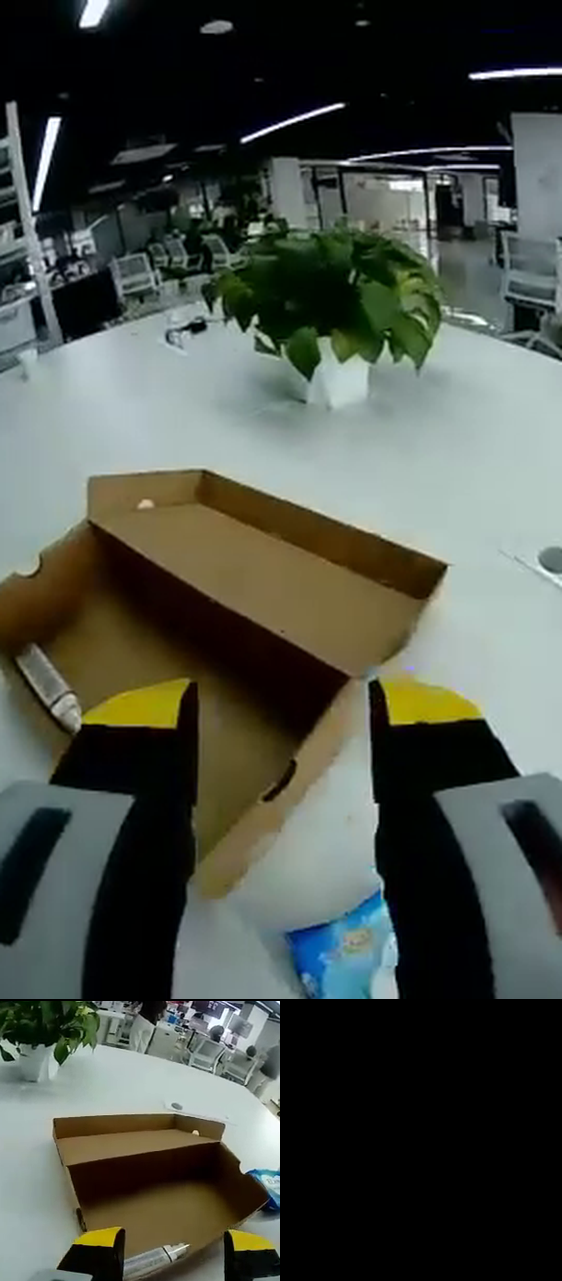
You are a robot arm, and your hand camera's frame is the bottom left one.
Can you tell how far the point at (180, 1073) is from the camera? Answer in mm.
Estimated at 926mm.
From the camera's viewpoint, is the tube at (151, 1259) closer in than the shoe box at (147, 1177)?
yes
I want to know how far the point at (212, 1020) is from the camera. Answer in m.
Looks like 2.811m.
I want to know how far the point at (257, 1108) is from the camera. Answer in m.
I'd estimate 0.894m.
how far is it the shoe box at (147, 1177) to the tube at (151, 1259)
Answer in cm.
Close to 14.2cm.
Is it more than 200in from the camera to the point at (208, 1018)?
no
